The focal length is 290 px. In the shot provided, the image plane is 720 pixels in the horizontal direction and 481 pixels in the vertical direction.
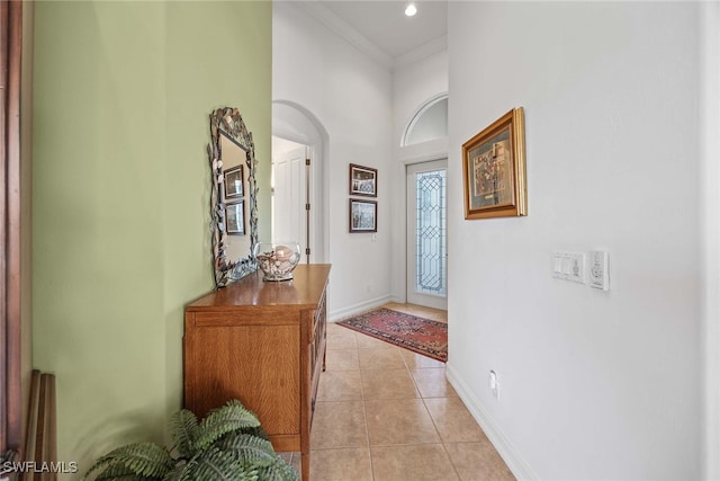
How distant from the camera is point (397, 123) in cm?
437

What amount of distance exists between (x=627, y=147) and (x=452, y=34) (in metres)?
1.82

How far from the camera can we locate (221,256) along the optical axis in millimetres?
1436

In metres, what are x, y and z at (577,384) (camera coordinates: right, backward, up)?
(0.76, -1.02, -0.50)

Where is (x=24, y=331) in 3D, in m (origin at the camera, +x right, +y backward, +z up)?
(-0.96, -0.84, -0.26)

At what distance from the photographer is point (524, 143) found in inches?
51.3

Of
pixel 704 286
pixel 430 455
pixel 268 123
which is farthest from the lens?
pixel 268 123

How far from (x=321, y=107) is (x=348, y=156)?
0.67 meters

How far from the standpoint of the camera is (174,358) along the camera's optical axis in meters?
1.12

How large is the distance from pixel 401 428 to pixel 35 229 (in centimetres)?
190

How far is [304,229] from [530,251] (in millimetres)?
2899

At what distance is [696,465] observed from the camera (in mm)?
681

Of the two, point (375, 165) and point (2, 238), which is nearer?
point (2, 238)

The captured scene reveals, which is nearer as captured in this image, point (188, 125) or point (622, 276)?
point (622, 276)

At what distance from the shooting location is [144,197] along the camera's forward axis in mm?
1025

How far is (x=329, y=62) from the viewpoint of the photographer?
348cm

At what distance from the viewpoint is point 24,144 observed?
86cm

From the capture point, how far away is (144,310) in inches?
40.5

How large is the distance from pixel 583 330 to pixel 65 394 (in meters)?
1.74

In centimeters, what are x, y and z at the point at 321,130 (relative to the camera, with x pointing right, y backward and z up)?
(-46, -349, 132)

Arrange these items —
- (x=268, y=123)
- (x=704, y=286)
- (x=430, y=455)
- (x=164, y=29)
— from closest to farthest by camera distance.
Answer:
(x=704, y=286) < (x=164, y=29) < (x=430, y=455) < (x=268, y=123)

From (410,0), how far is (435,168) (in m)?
1.91
